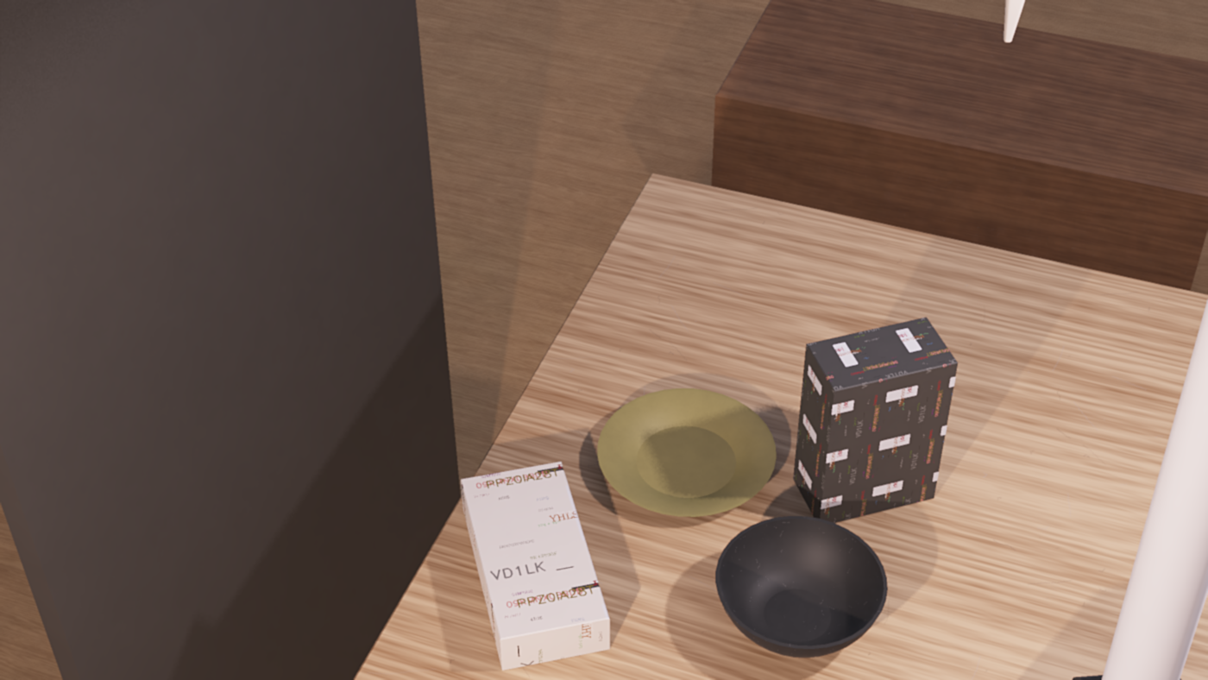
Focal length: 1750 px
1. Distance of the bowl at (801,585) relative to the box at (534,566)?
0.22 metres
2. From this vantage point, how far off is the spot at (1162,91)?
2.70 metres
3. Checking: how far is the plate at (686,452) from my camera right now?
1.52 metres
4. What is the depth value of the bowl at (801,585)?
1.41 metres
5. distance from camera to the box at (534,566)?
1.38 metres
